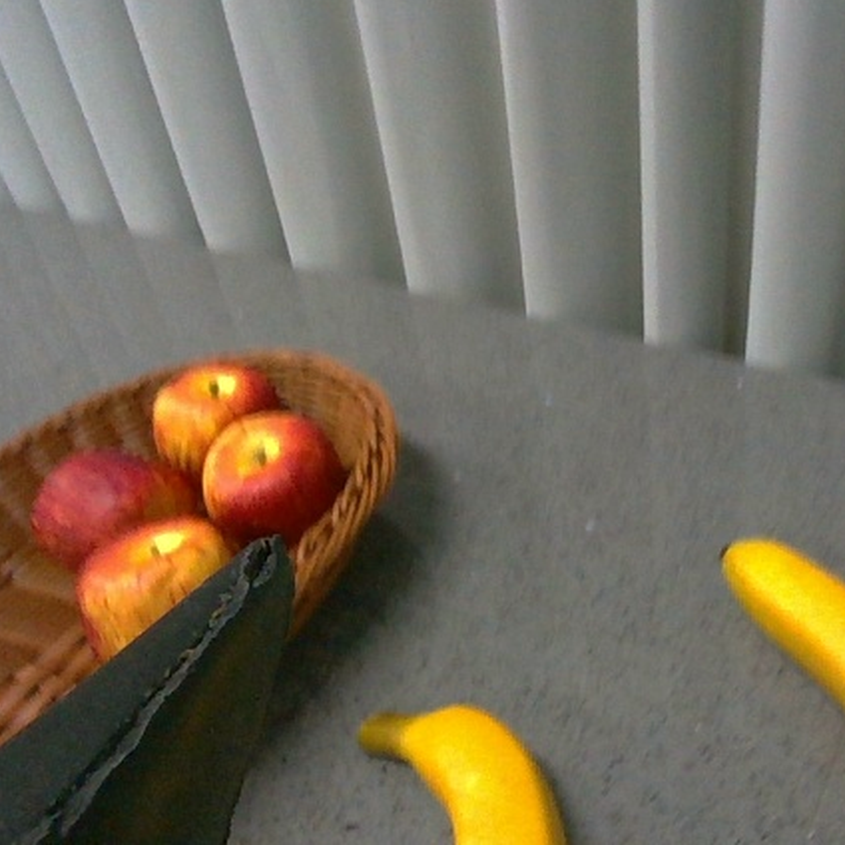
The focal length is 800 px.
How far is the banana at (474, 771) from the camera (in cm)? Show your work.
True size: about 3.5 cm
Edges: (443, 803), (512, 735)
Size in the image = sqrt((512 - 443)^2 + (803 - 735)^2) = 97 px
Distance from the camera = focal length * true size / size in the image = 800 * 3.5 / 97 = 28.9 cm
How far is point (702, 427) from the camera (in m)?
0.533
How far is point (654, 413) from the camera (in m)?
0.554
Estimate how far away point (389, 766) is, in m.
0.336
